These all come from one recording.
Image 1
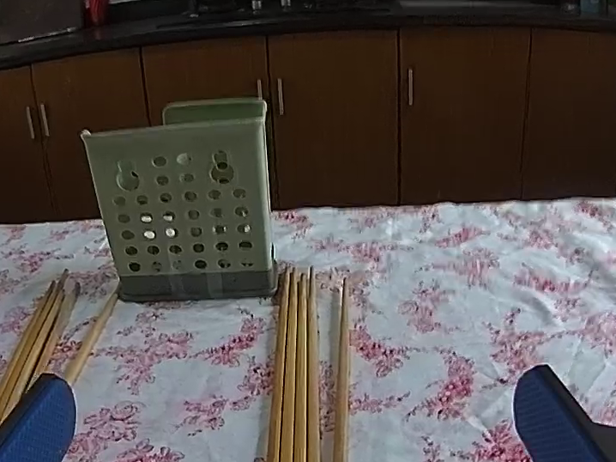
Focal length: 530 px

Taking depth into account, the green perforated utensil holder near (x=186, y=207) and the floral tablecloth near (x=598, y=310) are 32.5 centimeters apart.
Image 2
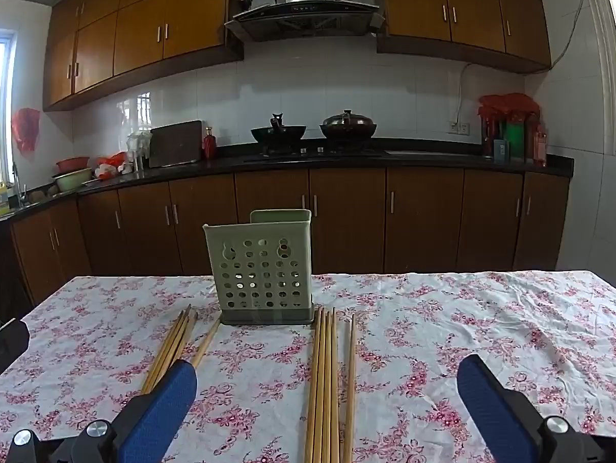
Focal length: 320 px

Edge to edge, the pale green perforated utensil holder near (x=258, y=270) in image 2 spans 12.8 centimeters.
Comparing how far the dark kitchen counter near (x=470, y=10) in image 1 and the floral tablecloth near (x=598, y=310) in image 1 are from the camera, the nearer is the floral tablecloth.
